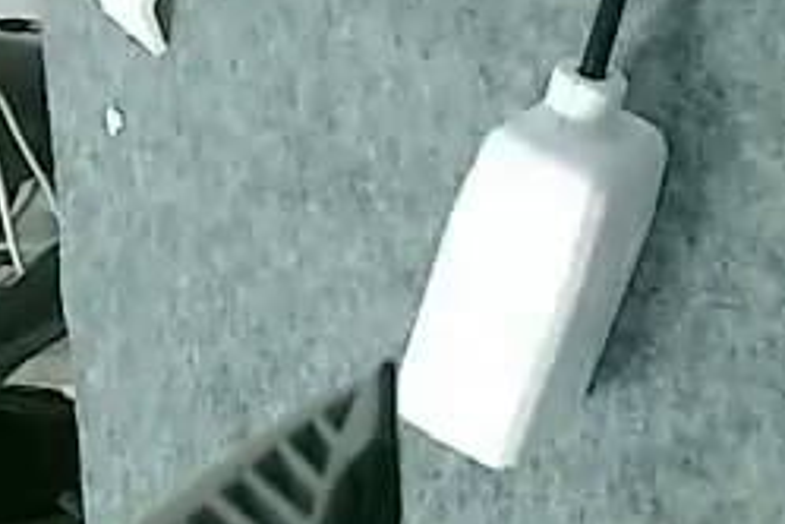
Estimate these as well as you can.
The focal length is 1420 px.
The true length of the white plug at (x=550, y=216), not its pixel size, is 6 centimeters.
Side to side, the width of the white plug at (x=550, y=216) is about 3 centimeters.
